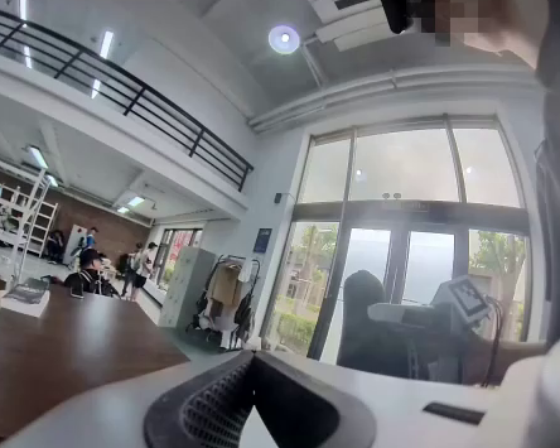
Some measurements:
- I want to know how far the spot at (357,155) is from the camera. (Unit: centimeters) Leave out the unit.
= 340.8
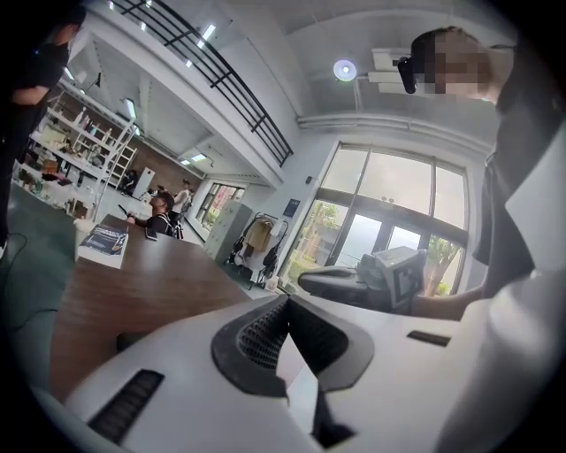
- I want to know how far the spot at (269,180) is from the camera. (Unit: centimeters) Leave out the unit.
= 329.6
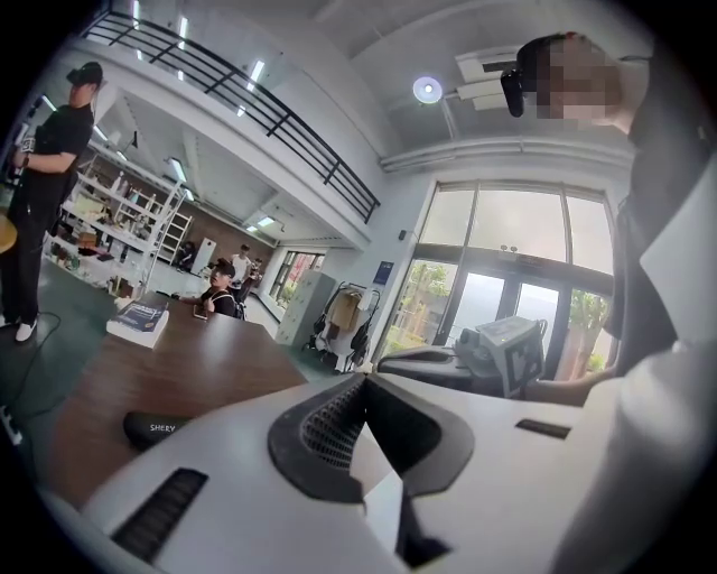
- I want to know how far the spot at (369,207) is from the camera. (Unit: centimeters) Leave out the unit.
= 378.5
